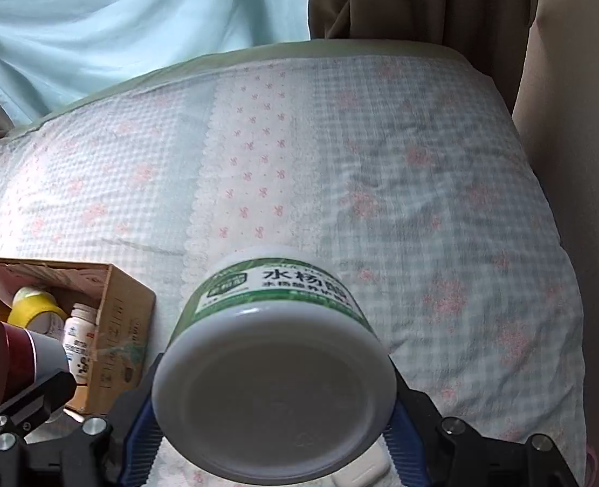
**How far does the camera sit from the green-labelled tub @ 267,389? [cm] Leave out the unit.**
7.5

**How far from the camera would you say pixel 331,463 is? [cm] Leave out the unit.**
9.0

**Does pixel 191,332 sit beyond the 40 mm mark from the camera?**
yes

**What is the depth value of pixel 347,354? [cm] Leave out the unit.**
7.4

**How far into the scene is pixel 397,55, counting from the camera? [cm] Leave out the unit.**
55.1

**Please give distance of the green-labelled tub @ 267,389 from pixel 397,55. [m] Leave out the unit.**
0.656

